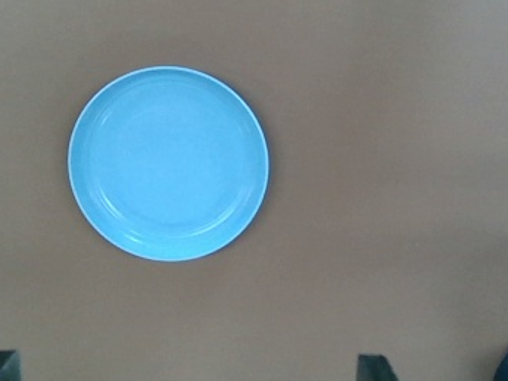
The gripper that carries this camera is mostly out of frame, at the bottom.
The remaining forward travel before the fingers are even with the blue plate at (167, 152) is 0.424 meters.
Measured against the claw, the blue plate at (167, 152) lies left.
